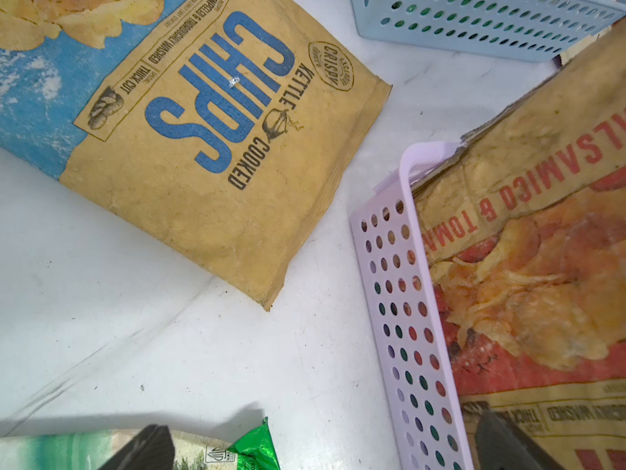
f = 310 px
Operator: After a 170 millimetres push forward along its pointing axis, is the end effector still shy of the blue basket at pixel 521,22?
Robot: Yes
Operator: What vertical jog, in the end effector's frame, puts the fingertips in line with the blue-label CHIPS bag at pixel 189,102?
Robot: 8.4 centimetres up
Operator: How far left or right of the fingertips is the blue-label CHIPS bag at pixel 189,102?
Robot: 7.3 centimetres left
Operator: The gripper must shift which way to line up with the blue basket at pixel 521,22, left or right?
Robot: Right
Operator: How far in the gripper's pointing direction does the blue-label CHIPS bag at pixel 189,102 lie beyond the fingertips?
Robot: 15.0 centimetres
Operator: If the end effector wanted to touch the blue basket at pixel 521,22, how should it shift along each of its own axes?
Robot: 20.0 centimetres right; 14.5 centimetres up; 28.6 centimetres forward
